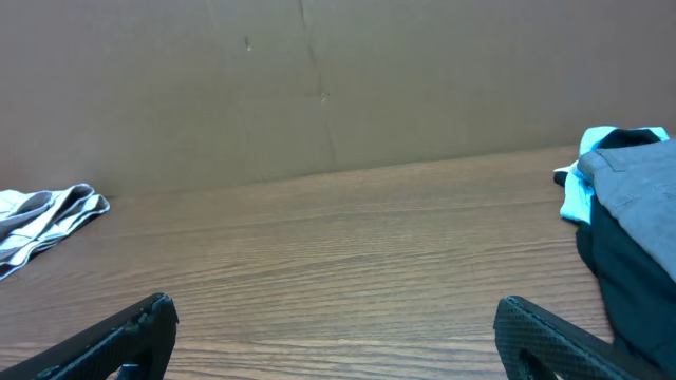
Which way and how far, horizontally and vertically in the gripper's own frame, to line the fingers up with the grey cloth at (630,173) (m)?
0.321 m to the right, 0.068 m down

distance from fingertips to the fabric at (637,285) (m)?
0.304 m

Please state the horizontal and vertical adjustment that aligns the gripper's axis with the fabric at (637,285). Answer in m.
0.242 m to the right, 0.113 m down

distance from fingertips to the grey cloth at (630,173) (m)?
0.428 m

